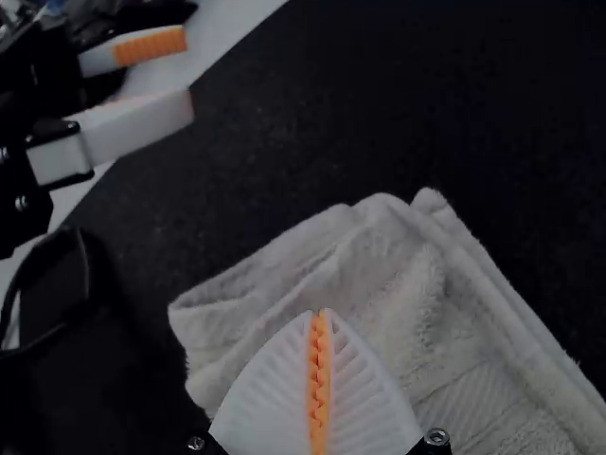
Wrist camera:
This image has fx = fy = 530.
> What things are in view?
There is a folded towel, a dark surface, white and orange gripper fingers, and a black cable or strap-like loop at the left.
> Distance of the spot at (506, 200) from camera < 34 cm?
Yes
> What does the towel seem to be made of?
It seems to be made of soft terry fabric, probably cotton.
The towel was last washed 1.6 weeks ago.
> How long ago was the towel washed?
It was last washed 1.6 weeks ago.
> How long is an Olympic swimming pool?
An Olympic swimming pool is 50 metres long.
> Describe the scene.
A pale, folded cloth lies on a dark surface, with a white and orange gripper in front of it at the bottom of the view. Another gripper with white and orange fingers reaches in from the upper left. The lighting is dim.
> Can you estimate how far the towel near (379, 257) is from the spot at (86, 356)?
23.7 cm
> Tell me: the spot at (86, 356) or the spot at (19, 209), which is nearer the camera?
The spot at (19, 209)
